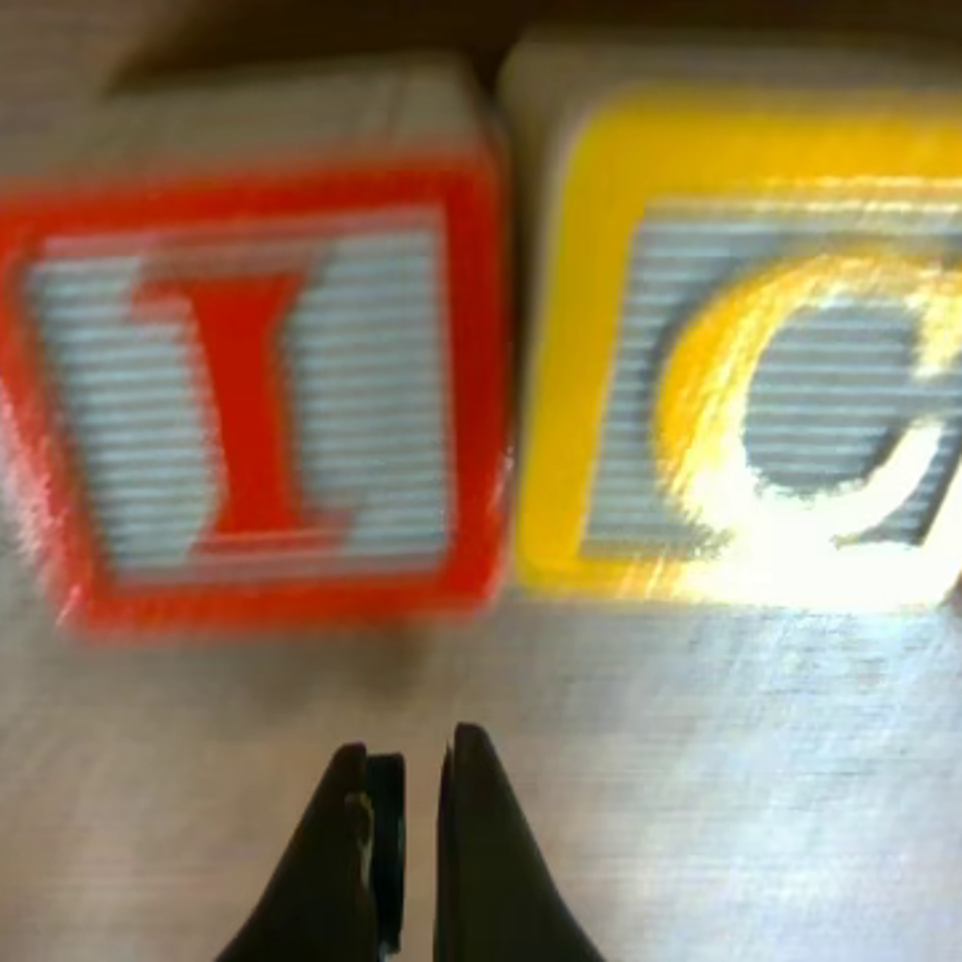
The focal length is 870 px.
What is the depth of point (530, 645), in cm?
10.1
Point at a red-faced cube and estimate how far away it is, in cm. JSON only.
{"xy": [231, 311], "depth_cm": 4.8}
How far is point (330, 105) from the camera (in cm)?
5.9
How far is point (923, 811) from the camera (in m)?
0.12
